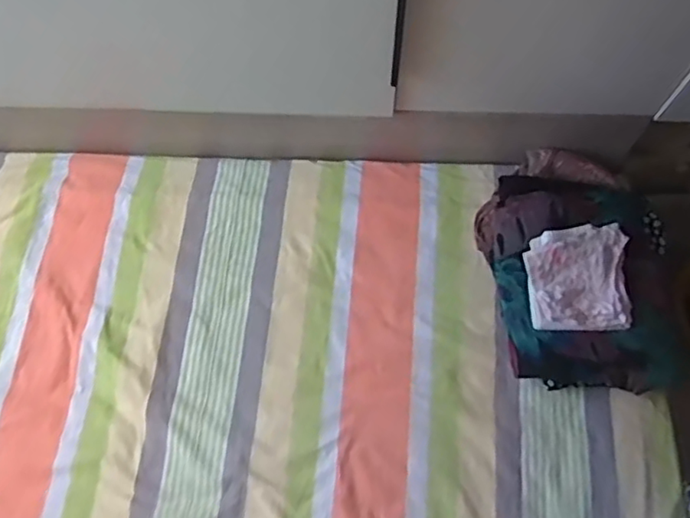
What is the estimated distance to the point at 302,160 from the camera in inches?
46.78

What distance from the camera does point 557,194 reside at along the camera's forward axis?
1029 mm

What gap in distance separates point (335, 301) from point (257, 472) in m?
0.314

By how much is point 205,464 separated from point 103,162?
63.4 cm

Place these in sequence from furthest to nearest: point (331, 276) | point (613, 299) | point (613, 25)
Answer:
1. point (331, 276)
2. point (613, 299)
3. point (613, 25)

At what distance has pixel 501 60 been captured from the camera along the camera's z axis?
928mm

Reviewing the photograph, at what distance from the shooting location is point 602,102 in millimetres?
1018

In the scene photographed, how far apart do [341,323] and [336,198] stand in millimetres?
239

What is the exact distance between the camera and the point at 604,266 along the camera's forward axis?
39.16 inches

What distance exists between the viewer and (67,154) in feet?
3.879

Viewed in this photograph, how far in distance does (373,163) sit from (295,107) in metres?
0.193

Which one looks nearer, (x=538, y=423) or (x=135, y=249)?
(x=538, y=423)

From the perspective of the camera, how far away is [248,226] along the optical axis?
1.110m

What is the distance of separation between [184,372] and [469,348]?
0.488 m

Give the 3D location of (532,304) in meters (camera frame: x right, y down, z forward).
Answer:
(0.301, 0.073, 0.980)

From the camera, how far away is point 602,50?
920 mm

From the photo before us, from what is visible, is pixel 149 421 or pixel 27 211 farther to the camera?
pixel 27 211

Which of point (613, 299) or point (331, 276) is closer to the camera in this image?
point (613, 299)

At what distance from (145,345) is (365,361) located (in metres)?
0.381

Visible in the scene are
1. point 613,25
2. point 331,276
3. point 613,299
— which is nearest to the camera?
point 613,25

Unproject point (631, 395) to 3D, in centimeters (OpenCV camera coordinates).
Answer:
(46.7, 22.2, 100.1)

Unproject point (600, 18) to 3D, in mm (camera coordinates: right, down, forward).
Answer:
(362, -341, 865)

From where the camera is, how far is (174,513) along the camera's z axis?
36.46 inches
